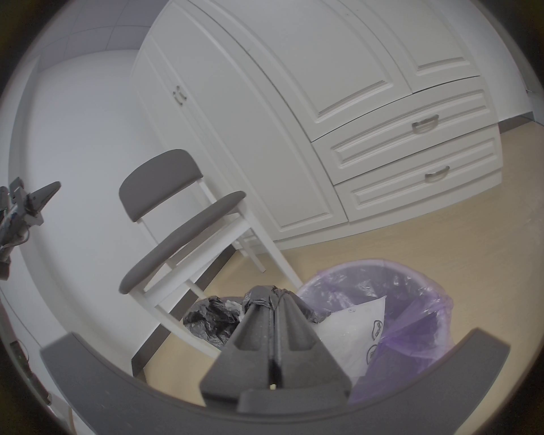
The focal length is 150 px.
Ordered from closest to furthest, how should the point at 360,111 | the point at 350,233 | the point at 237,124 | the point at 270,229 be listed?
the point at 360,111, the point at 237,124, the point at 350,233, the point at 270,229

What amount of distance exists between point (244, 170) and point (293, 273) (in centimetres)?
49.8

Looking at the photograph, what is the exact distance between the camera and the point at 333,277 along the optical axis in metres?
0.229

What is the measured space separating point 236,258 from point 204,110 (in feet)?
3.374

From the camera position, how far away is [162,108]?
0.635 meters

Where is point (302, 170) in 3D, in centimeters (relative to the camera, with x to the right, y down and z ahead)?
(12.1, -18.7, 56.3)

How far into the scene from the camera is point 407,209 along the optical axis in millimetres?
460

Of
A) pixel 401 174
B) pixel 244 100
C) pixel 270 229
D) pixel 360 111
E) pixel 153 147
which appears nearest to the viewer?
pixel 360 111

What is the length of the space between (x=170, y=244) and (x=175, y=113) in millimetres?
809

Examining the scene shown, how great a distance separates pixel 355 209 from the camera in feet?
1.818

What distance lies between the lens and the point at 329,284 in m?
0.227

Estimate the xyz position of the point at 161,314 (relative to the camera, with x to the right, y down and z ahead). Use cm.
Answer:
(-25.9, 22.6, 25.3)

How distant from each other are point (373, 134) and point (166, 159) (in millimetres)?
834

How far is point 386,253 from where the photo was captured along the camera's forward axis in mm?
438

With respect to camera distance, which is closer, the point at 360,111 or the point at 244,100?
the point at 360,111

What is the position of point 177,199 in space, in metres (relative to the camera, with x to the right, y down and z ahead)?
(-0.732, -0.143, 1.016)

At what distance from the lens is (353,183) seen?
50.4cm

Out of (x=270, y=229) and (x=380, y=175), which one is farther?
(x=270, y=229)

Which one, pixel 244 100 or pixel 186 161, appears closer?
pixel 244 100

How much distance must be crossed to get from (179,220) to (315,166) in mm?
998

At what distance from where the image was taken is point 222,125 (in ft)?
1.893

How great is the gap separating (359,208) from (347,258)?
20.8 cm

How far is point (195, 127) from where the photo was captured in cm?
63.6
